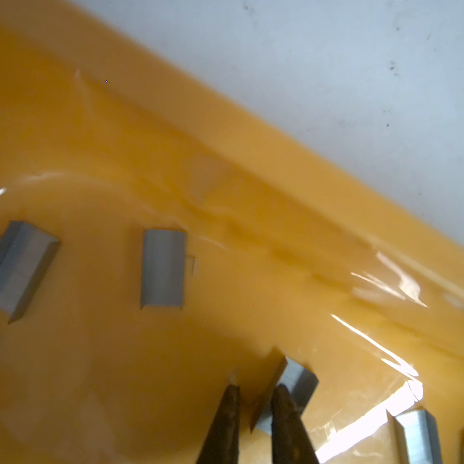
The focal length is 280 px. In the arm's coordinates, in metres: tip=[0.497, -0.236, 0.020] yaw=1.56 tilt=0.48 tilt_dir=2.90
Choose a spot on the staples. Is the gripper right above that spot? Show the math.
Staples: at (299, 382)
Going straight down, the gripper lands at: (252, 396)
Offset right in the image ≈ 0.016 m
Offset up in the image ≈ 0.004 m
Image right, in the arm's axes = (cos(yaw), sin(yaw)) = (cos(1.56), sin(1.56)) = (0.011, 1.000)
Image up, in the arm's axes = (-sin(yaw), cos(yaw)) = (-1.000, 0.011)
Move = offset right × image right + offset up × image up = 0.016 × (0.011, 1.000) + 0.004 × (-1.000, 0.011) = (-0.004, 0.016) m
New position = tip + move = (0.497, -0.236) + (-0.004, 0.016) = (0.493, -0.220) m
Distance to move = √((-0.004)² + 0.016²) = 0.016 m
Lined up (within 0.02 m)? 0.016 < 0.02, so yes
